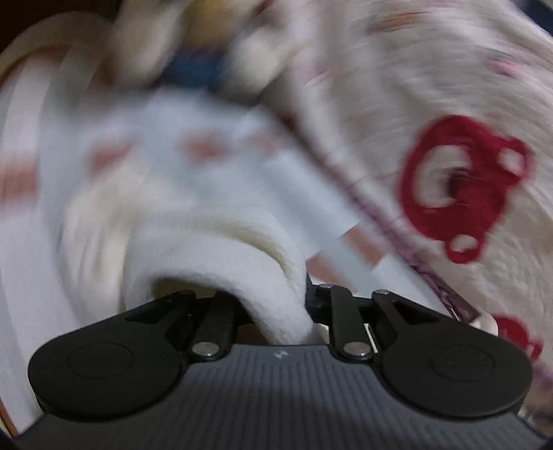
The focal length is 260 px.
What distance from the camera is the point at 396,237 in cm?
44.1

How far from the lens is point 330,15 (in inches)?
16.39

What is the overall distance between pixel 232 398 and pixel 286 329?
0.148ft

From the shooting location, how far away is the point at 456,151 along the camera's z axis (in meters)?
0.351

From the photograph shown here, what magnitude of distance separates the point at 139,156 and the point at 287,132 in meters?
0.314

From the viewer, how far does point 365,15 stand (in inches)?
14.93

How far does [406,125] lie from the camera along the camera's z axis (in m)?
0.396

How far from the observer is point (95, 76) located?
0.838 ft

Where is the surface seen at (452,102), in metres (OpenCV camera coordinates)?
(0.286, -0.192, 0.335)

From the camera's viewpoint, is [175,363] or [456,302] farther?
[456,302]

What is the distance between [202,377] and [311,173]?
17.89 inches

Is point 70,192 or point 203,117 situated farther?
point 203,117

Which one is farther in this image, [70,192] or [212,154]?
[212,154]

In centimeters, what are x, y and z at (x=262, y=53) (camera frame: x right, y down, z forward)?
(-3.5, -29.1, 39.6)

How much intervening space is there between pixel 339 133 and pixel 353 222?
17.4 cm

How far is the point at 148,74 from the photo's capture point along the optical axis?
0.304 metres

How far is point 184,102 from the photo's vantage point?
17.14 inches

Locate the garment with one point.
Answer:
(221,249)
